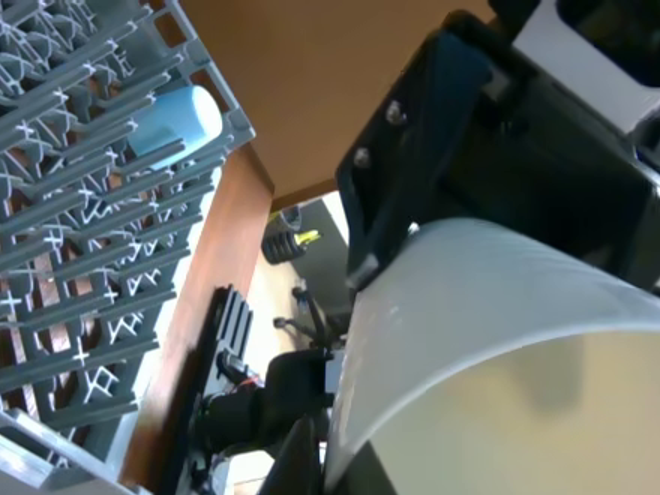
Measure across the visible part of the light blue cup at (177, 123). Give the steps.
Actual span ≈ 10.1 cm
Edge pixels: (133, 151), (213, 101)
Span in pixels = sqrt((213 - 133)^2 + (151 - 101)^2) = 94 px
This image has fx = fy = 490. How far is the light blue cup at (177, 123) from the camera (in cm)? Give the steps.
Distance = focal length * actual span / span in pixels = 490 * 10.1 / 94 = 52.6 cm
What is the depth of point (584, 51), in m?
0.150
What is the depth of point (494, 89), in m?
0.162
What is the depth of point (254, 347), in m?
0.665
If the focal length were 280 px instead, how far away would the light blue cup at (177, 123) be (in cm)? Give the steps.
Distance = focal length * actual span / span in pixels = 280 * 10.1 / 94 = 30.1 cm
